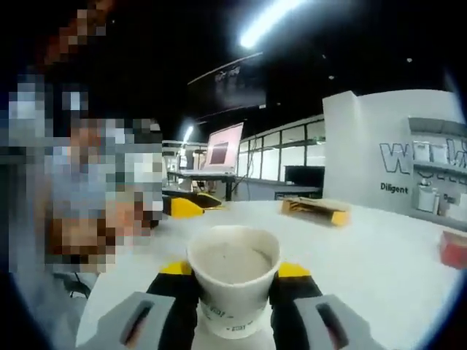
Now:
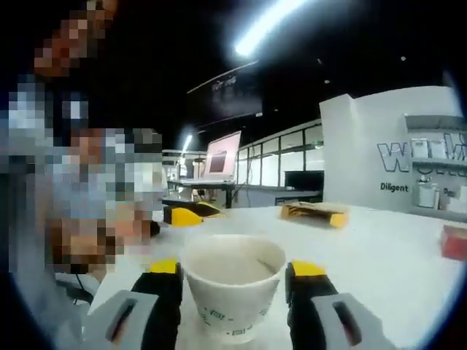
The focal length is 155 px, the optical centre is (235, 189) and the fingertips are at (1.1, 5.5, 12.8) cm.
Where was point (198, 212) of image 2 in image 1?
[199, 203]
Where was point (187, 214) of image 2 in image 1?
[187, 204]
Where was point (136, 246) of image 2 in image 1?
[136, 238]
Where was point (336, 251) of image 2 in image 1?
[338, 249]
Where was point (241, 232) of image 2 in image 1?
[242, 224]
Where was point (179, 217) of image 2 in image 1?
[179, 208]
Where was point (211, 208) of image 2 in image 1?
[212, 200]
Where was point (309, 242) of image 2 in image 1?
[311, 239]
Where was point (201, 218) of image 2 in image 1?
[202, 209]
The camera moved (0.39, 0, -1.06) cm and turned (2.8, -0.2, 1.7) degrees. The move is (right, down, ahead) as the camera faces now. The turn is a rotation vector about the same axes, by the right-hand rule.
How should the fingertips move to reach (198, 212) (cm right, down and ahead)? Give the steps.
Match in image 1: (199, 203)
Lens distortion: small
Without the rotation = (199, 203) rotated by (-2.8, 0.2, -1.7) degrees = (200, 212)
Shift in x = 200 − 198 = 2 px, too small to triangulate
Depth ≈ 29.2 cm
Right of the camera = (x − centre x) × depth ÷ focal length = (198 − 235) × 29.2 ÷ 155 = -7.0 cm
Down from the camera = (y − centre y) × depth ÷ focal length = (212 − 189) × 29.2 ÷ 155 = 4.3 cm
From the fingertips = (right, down, depth) − fingertips = (-7.0, 4.3, 29.2) − (1.1, 5.5, 12.8) = (-8.1, -1.2, 16.4) cm
Between the fingers? no
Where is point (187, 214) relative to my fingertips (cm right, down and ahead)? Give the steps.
Match in image 1: (187, 204)
Lens distortion: small
Without the rotation = (187, 204) rotated by (-2.8, 0.2, -1.7) degrees = (188, 213)
Shift in x = 188 − 187 = 1 px, too small to triangulate
Depth ≈ 21.9 cm
Right of the camera ≈ -7.1 cm
Down from the camera ≈ 3.6 cm
From the fingertips = (right, down, depth) − fingertips = (-7.1, 3.6, 21.9) − (1.1, 5.5, 12.8) = (-8.2, -1.9, 9.1) cm
Between the fingers? no
